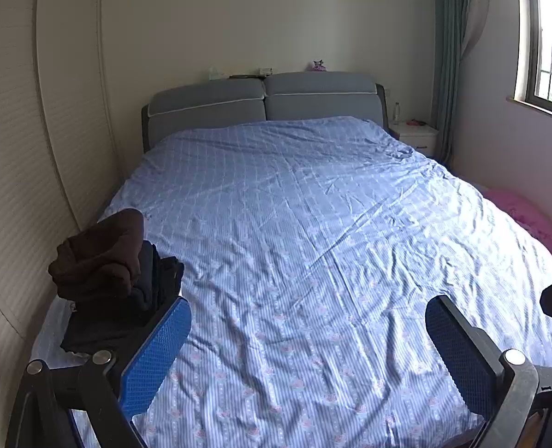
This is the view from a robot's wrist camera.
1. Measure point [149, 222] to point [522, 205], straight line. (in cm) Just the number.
204.9
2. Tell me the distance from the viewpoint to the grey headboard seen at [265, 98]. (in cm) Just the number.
192.1
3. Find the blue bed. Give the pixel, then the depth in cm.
[311, 255], 78.2 cm
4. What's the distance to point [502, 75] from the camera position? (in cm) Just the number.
130.6
